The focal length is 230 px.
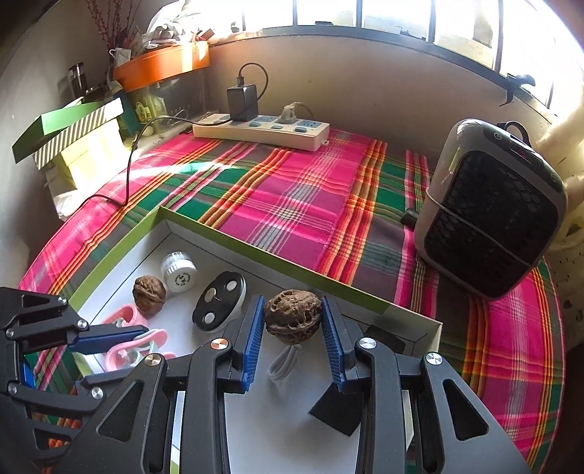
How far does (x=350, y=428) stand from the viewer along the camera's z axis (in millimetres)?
84

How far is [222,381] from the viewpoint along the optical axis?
65 millimetres

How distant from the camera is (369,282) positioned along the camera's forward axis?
6.62 inches

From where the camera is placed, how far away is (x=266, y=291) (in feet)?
0.533

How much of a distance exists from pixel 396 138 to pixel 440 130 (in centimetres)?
9.2

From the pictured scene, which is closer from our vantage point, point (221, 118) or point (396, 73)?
point (396, 73)

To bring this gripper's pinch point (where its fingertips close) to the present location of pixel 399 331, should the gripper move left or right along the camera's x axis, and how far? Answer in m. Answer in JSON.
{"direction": "right", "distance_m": 0.070}

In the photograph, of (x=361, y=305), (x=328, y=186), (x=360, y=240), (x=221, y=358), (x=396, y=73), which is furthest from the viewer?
(x=396, y=73)

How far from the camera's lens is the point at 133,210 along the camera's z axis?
234 mm

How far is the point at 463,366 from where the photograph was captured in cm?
11.4

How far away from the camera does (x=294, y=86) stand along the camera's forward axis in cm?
39.8

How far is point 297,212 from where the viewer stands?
0.221m

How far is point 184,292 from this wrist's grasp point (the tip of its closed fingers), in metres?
0.090

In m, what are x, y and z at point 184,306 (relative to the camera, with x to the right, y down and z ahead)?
(-0.080, 0.047, 0.153)

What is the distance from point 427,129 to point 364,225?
0.295 m

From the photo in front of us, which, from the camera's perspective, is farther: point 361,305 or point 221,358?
point 361,305

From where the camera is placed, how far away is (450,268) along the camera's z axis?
151 mm

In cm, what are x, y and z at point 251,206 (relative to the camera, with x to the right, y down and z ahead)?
(-4.0, -3.9, 22.7)

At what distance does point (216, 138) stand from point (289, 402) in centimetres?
40.6

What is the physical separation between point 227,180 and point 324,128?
6.95 inches

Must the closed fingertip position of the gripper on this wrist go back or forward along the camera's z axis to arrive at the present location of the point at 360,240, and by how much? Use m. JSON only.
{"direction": "forward", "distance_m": 0.069}

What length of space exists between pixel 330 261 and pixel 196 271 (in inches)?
4.18

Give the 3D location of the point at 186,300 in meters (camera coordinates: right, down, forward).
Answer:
(-0.080, 0.043, 0.156)

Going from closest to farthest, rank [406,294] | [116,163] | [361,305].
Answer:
[361,305]
[406,294]
[116,163]

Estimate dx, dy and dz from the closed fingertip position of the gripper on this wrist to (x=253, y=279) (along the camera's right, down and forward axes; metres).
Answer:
(-0.030, -0.010, 0.039)

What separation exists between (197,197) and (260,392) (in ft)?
0.698

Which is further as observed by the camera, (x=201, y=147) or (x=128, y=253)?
(x=201, y=147)
